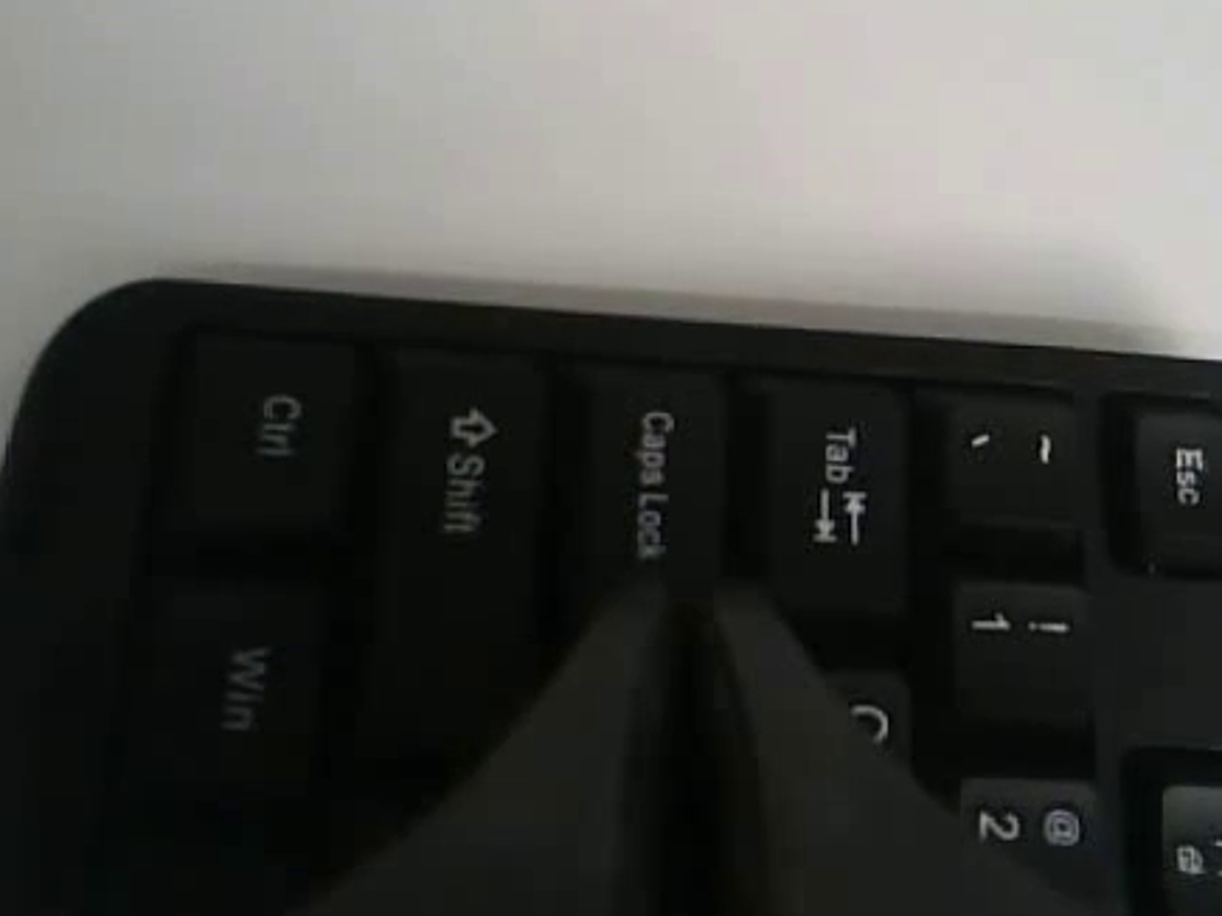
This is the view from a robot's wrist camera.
How wide is the key at column 453, row 664 from the gripper's point of view? Measure in millimetres.
about 15mm
How far away from the viewer does the key at column 453, row 664 sit? Measure in millimetres.
about 131mm
Next: overall length of the key at column 453, row 664. Measure in millimetres.
about 39mm
